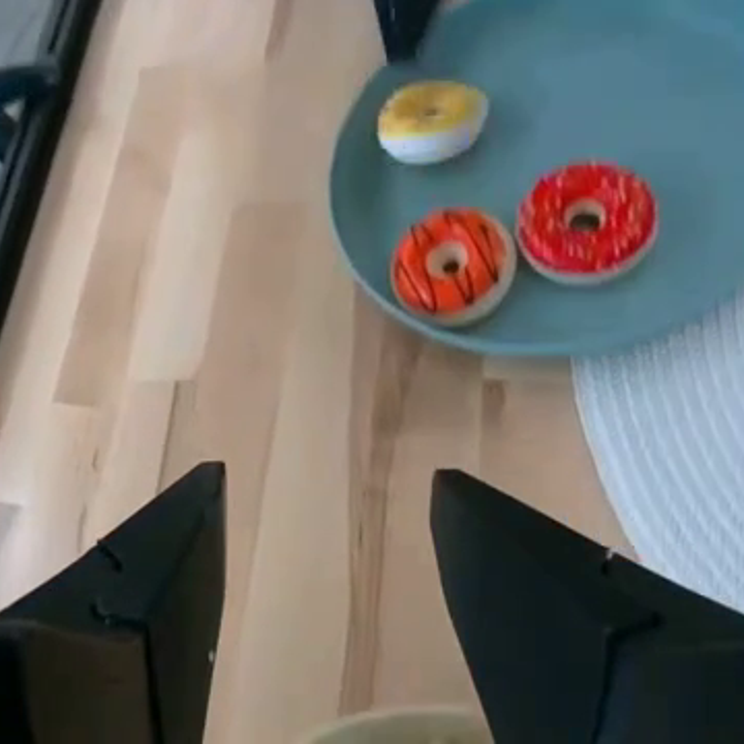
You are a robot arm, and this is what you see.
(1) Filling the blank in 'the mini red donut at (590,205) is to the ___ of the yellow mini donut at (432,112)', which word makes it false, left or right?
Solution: left
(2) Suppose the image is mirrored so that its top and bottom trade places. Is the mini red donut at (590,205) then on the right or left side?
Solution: right
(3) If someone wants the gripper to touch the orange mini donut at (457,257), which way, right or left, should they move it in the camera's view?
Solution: right
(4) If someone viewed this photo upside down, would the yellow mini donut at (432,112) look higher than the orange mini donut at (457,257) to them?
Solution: no
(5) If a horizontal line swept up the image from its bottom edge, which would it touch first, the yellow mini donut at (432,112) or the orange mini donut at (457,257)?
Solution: the orange mini donut
